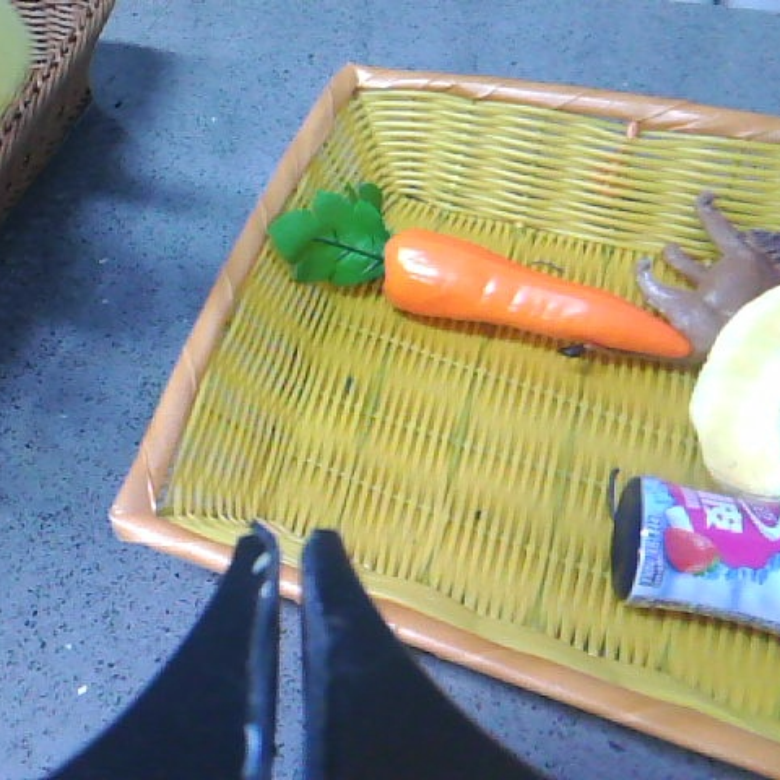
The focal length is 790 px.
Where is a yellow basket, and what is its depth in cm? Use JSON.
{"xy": [457, 447], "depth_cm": 35.9}
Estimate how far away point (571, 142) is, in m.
0.399
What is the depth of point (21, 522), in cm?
36.9
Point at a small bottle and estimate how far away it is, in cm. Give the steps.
Pixel: (691, 551)
Endpoints: (691, 612), (715, 492)
Size in the image = sqrt((715 - 691)^2 + (612 - 492)^2) = 122 px
True size ≈ 4.4 cm
Distance from the camera = focal length * true size / size in the image = 790 * 4.4 / 122 = 28.5 cm
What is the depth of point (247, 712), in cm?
7.2
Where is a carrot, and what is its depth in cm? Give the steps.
Pixel: (439, 275)
Endpoints: (383, 262), (686, 338)
Size in the image = sqrt((686 - 383)^2 + (338 - 262)^2) = 312 px
True size ≈ 13.7 cm
Distance from the camera = focal length * true size / size in the image = 790 * 13.7 / 312 = 34.7 cm
